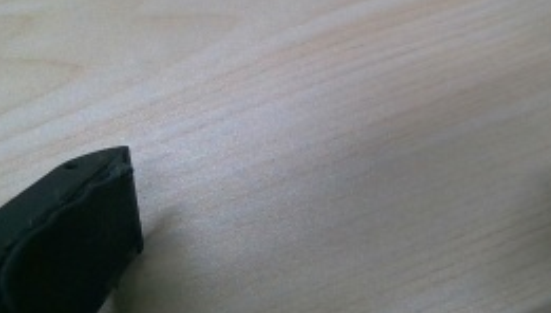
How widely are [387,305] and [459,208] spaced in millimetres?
28

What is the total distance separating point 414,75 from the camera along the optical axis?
11.8cm

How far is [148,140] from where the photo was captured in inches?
4.60

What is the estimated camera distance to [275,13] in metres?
0.129

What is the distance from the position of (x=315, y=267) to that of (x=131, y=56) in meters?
0.074

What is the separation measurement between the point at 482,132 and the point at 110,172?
3.36 inches

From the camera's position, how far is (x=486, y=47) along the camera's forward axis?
0.119 m

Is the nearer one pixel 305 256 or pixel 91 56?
pixel 305 256

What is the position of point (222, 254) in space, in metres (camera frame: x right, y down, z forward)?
(-0.011, 0.022, 0.105)

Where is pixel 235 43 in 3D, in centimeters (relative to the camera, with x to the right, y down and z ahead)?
(-1.1, -3.1, 12.6)

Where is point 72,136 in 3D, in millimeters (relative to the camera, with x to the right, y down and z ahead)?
(-50, -5, 119)

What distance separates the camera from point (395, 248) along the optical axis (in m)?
0.102

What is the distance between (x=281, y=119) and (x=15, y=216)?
6.4cm

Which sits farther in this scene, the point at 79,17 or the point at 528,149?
the point at 79,17

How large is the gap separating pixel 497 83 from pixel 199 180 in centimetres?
8.0

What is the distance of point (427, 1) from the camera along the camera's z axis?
4.99 inches

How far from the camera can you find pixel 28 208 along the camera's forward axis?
0.069m

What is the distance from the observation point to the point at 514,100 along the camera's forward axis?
0.113m

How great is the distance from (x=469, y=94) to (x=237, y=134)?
61mm

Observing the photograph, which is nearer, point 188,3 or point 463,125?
point 463,125

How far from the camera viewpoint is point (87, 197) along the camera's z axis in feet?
0.243
